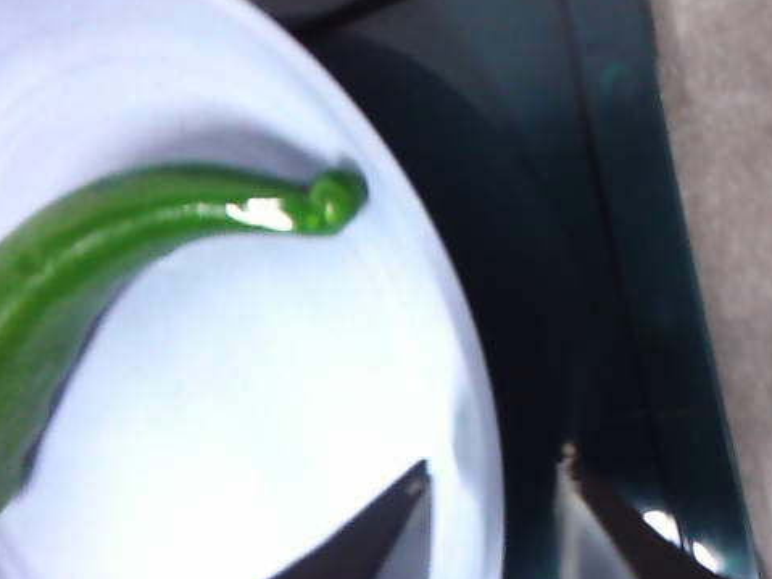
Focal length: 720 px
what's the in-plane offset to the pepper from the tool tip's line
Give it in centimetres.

left by 9.4, up by 2.7

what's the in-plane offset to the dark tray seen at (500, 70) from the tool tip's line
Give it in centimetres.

left by 0.0, up by 7.0

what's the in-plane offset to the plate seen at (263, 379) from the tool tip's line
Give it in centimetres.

left by 5.2, up by 0.5

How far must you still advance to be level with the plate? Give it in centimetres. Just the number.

4.3

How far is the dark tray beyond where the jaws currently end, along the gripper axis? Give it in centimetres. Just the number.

3.6

